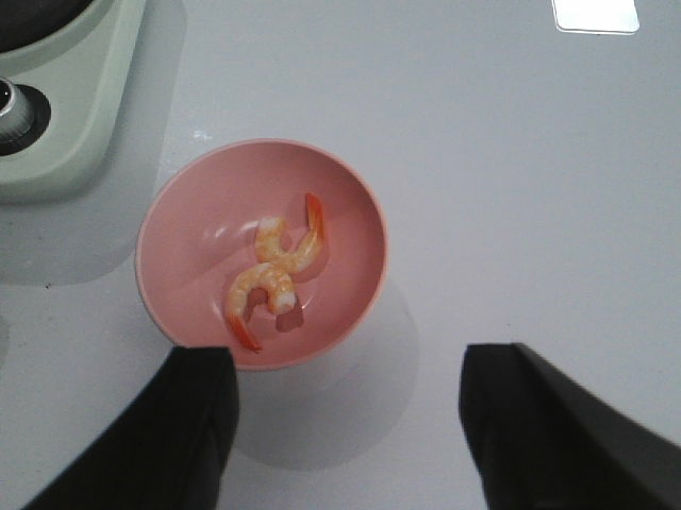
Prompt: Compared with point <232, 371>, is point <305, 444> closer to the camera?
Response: No

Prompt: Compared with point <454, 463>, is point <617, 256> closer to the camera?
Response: No

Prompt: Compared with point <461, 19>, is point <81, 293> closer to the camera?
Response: Yes

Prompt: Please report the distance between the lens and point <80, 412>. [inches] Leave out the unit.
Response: 11.9

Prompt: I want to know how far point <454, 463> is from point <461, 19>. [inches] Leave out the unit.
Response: 13.2

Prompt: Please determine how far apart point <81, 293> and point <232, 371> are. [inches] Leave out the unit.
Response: 10.1

